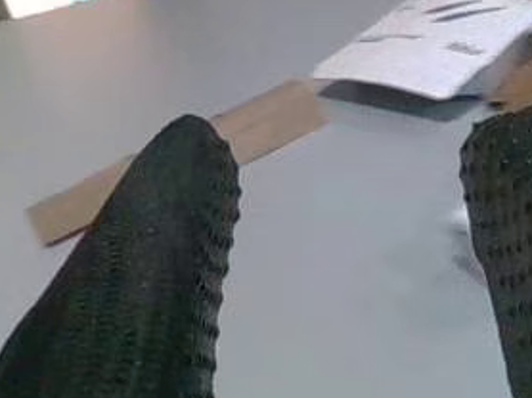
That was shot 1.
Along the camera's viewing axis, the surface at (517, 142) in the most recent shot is 8.5cm out.
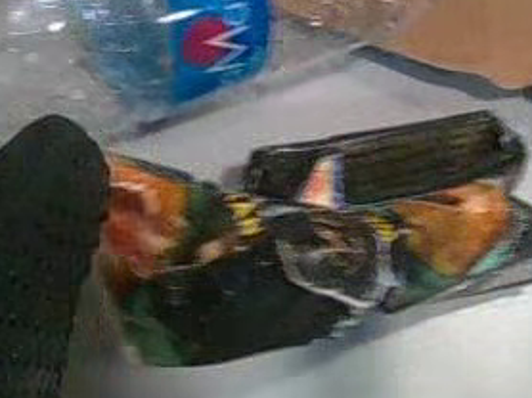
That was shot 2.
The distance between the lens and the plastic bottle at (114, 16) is 14.5cm.
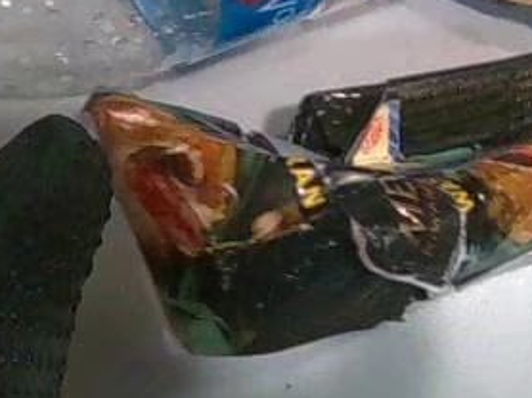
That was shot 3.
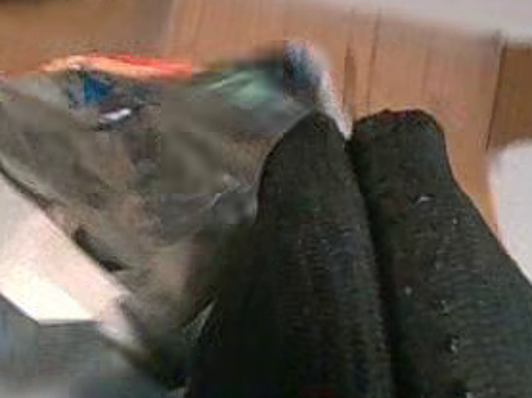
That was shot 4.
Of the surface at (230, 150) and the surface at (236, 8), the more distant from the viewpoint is the surface at (236, 8).
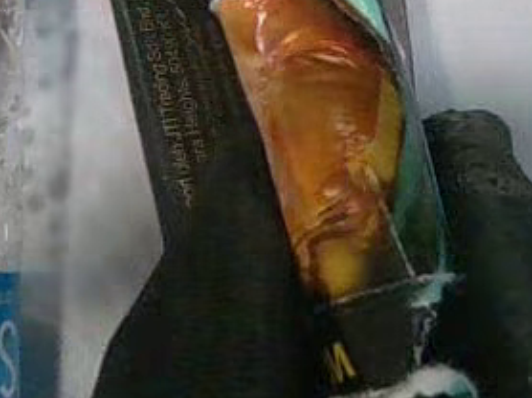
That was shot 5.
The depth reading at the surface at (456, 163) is 7.9cm.
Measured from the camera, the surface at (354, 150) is 6.5cm away.
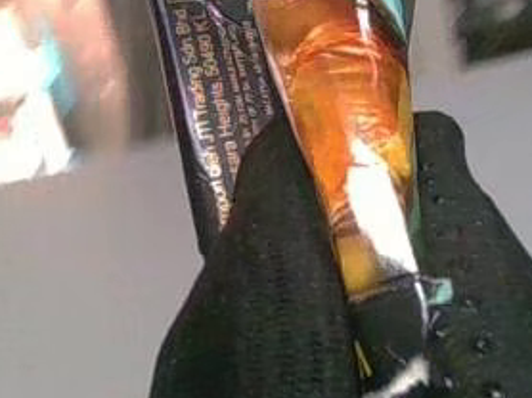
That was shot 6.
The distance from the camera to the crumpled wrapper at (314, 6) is 7.9cm.
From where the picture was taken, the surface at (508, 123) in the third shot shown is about 17.1cm away.
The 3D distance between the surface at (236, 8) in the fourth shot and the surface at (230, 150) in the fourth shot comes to 21.3cm.
